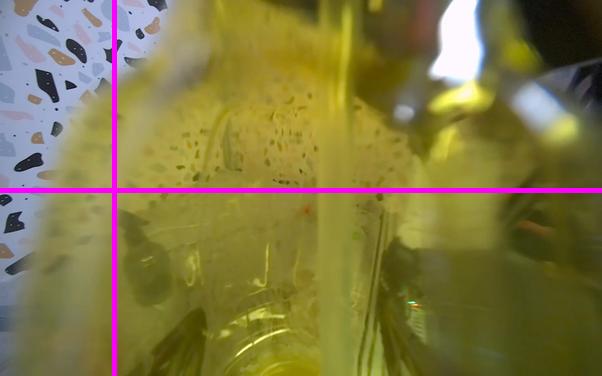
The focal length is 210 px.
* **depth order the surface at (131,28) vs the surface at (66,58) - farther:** the surface at (131,28)
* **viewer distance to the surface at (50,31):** 0.422 metres
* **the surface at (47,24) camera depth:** 0.417 metres
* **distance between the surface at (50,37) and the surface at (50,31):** 0.010 metres
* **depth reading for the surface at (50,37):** 0.424 metres
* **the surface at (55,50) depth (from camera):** 0.434 metres
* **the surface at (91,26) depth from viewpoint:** 0.468 metres
